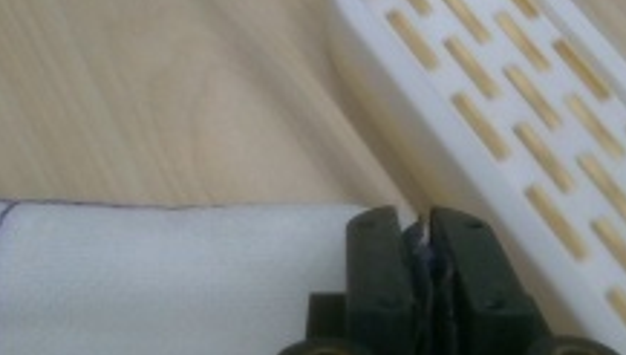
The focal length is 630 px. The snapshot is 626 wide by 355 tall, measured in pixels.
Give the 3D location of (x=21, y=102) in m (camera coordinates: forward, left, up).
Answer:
(0.179, 0.080, 0.020)

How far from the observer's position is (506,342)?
7.3 cm

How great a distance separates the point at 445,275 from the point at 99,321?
0.098 meters

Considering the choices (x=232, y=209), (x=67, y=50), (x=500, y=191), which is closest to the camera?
(x=500, y=191)

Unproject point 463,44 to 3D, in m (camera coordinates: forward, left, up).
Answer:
(0.176, -0.042, 0.037)

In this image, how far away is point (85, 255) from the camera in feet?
0.527

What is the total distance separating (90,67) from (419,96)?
94 mm

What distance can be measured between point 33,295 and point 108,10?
0.087 m

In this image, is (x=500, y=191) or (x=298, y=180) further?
(x=298, y=180)

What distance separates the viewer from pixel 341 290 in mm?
155

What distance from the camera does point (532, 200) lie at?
15.5 cm

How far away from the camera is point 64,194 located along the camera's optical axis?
16.8 centimetres

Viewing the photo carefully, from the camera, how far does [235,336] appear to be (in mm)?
152

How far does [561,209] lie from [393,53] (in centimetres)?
5.8

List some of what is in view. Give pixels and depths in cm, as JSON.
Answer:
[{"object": "white rack", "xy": [592, 160], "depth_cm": 16.1}]

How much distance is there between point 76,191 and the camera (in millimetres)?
168

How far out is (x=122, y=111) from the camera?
0.178 meters

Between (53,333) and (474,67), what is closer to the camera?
(53,333)
